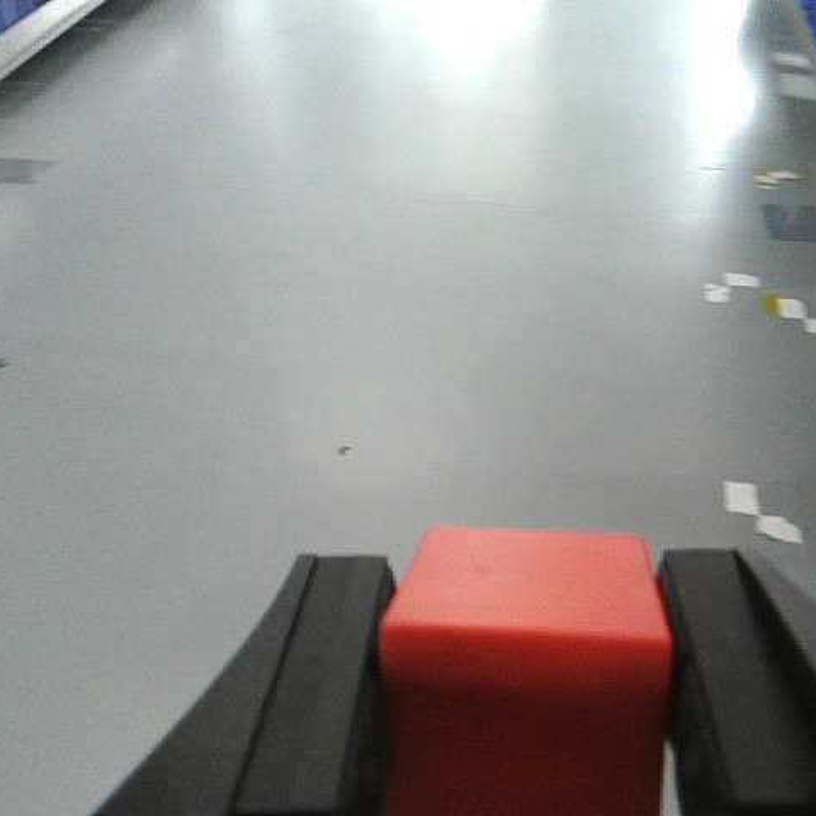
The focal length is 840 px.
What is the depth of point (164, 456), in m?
1.505
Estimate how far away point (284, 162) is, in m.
2.339
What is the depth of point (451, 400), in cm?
161.9
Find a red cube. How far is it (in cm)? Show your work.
Pixel: (526, 653)
Edges: (383, 671), (670, 671)
Size in the image = 670 - 383 = 287 px
Actual size ~ 3.6 cm
Distance = focal length * actual size / size in the image = 840 * 3.6 / 287 = 10.5 cm
